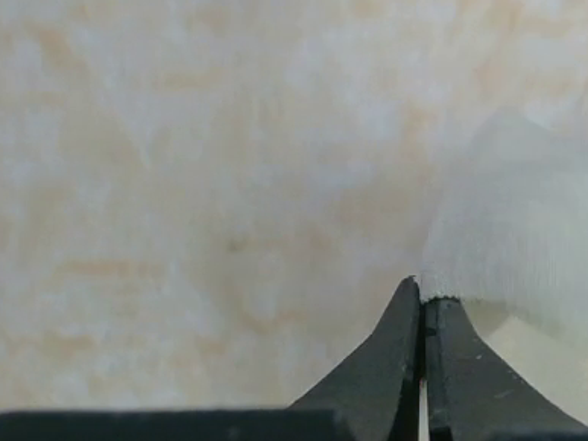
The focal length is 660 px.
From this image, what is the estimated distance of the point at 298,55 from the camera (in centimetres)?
51.1

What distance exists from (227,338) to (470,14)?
307mm

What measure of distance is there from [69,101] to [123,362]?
0.644 ft

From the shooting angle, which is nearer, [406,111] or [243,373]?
[243,373]

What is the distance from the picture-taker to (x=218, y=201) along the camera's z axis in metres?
0.489

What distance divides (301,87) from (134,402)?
0.818 feet

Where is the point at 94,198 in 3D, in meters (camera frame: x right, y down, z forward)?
(-0.137, -0.016, 0.500)

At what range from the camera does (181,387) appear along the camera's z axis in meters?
0.461

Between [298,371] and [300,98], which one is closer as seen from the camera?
[298,371]

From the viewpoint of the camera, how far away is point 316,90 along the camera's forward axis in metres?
0.502

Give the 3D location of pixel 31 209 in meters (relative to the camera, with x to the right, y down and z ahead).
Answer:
(-0.180, -0.008, 0.504)

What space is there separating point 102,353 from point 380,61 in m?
0.287

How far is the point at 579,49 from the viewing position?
0.487 meters

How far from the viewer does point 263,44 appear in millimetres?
516

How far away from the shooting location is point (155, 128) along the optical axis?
508 mm

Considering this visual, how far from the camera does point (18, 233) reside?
1.641 ft

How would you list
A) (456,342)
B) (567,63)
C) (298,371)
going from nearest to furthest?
(456,342) < (298,371) < (567,63)

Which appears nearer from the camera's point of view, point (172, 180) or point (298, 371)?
point (298, 371)

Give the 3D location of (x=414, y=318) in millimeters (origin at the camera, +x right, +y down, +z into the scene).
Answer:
(21, 18, 116)

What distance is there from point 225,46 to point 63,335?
23.6 centimetres

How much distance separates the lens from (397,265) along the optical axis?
1.519 ft

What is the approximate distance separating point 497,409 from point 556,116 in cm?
44.9

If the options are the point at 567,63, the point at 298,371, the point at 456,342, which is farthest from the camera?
the point at 567,63
